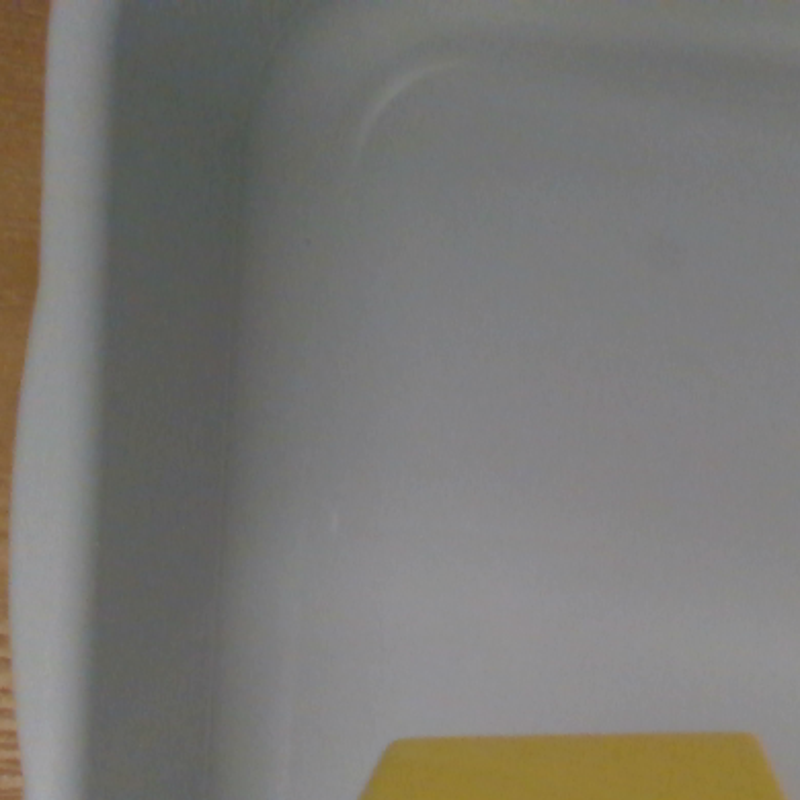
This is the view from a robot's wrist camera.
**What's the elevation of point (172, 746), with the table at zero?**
3.8cm

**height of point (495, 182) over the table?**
0.0cm

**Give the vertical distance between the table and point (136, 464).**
7.1cm

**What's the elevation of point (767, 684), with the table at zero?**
0.0cm

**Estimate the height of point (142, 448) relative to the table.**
6.9cm

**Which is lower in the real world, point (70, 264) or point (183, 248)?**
point (183, 248)

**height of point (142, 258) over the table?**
7.4cm

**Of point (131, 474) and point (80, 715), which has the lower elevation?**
point (131, 474)

